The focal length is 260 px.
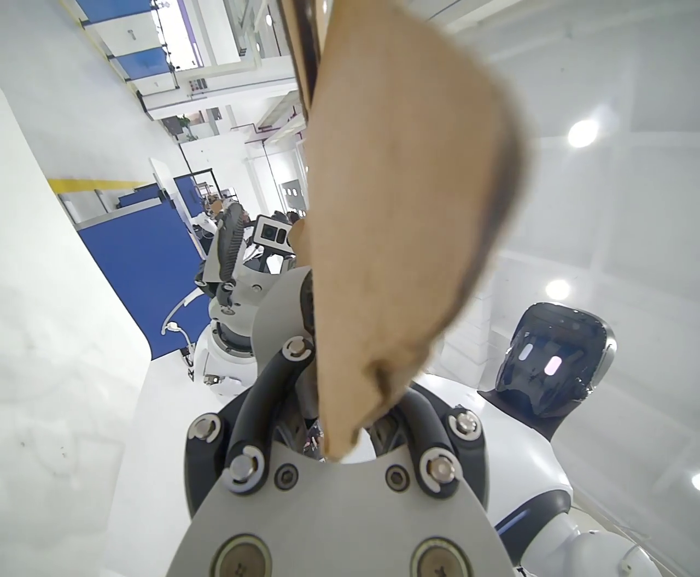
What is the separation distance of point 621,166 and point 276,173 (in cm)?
645.3

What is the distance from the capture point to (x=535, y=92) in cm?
402.1

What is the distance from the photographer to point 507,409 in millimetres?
481

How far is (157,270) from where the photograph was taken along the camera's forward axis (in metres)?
1.035

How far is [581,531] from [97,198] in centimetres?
334.0

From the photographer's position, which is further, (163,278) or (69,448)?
(163,278)

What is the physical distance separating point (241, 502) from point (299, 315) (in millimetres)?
59

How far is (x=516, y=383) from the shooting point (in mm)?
501

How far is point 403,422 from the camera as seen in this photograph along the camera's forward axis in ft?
0.248

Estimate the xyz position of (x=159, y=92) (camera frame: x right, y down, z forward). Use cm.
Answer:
(-352.4, -395.5, 476.1)

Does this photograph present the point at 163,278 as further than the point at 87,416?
Yes

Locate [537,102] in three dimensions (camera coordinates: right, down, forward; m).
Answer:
(3.282, -3.227, 4.074)

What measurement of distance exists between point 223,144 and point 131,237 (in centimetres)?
608.3

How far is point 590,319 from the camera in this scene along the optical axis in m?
0.435

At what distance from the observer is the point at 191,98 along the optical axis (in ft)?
16.326

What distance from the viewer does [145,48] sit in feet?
12.080

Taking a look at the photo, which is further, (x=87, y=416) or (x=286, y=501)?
(x=87, y=416)

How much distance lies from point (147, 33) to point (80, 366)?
18.134 ft

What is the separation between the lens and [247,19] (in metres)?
4.816

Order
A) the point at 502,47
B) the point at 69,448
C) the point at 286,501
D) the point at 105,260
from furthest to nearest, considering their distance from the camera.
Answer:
the point at 502,47, the point at 105,260, the point at 69,448, the point at 286,501

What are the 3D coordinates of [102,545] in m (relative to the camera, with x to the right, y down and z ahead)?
(-0.279, 0.292, 0.264)

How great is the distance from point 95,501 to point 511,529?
523 millimetres

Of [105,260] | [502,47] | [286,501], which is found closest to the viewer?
[286,501]
